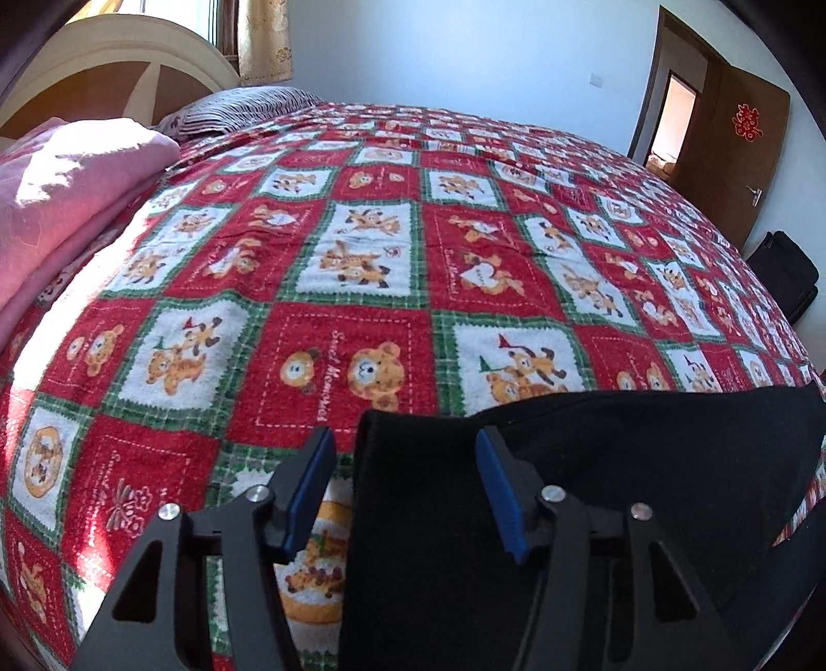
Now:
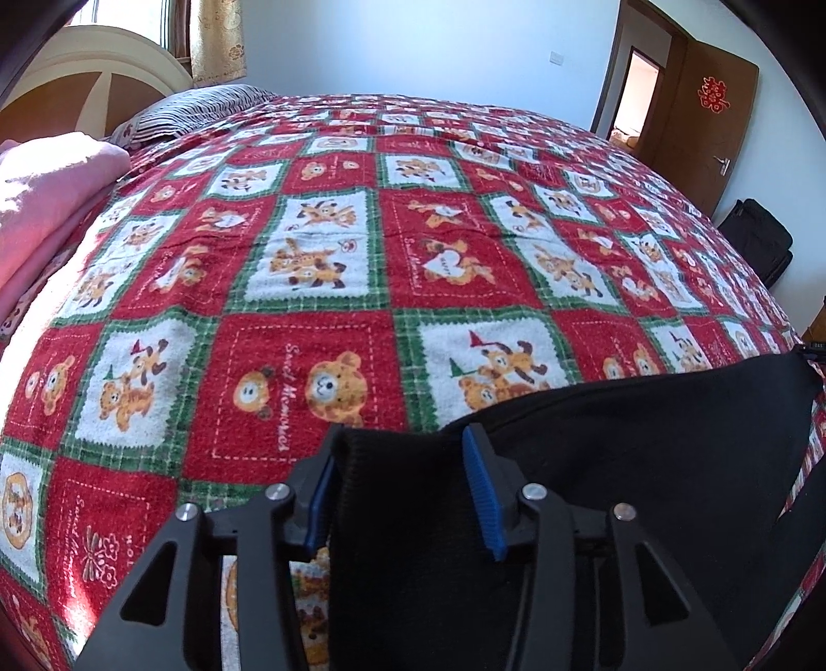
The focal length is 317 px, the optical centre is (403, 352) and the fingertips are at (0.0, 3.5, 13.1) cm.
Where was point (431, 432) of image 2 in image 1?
[458, 418]
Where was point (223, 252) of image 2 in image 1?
[275, 247]
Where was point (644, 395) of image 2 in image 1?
[652, 408]
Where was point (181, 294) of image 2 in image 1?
[236, 280]
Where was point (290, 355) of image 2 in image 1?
[336, 340]
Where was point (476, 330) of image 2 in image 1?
[505, 334]
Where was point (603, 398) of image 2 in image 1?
[614, 405]
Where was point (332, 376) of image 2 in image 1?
[373, 361]
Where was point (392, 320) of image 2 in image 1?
[430, 318]
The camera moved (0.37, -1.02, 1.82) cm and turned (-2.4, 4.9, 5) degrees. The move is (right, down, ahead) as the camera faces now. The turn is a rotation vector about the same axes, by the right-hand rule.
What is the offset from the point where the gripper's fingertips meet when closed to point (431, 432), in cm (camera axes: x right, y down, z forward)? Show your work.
Match in image 1: (458, 418)
Lens distortion: small
Corrected for the turn = (458, 418) rotated by (2.4, -4.9, -5) degrees = (435, 400)
Shift in y = 400 − 432 = -32 px
Pixels from centre = 400 − 352 = 48 px
Depth = (focal length × move down − pixels from centre × move ahead) ÷ shift = (317 × (-1.02) − 48 × 1.82) ÷ (-32) = (-323.34 − 87.36) ÷ (-32) = -410.7 ÷ (-32) = 12.8 cm
Right of the camera = (x − centre x) × depth ÷ focal length = (431 − 403) × 12.8 ÷ 317 = 1.1 cm
Down from the camera = (y − centre y) × depth ÷ focal length = (432 − 352) × 12.8 ÷ 317 = 3.2 cm
From the fingertips = (right, down, depth) − fingertips = (1.1, 3.2, 12.8) − (0.0, 3.5, 13.1) = (1.1, -0.3, -0.3) cm
Between the fingers? yes
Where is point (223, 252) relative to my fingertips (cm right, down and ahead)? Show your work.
Match in image 1: (275, 247)
Lens distortion: too large to triangulate
Depth by eye ≈ 19.1 cm
Right of the camera ≈ -12.8 cm
Down from the camera ≈ -7.1 cm
From the fingertips = (right, down, depth) − fingertips = (-12.8, -7.1, 19.1) − (0.0, 3.5, 13.1) = (-12.8, -10.6, 6.0) cm
Between the fingers? no
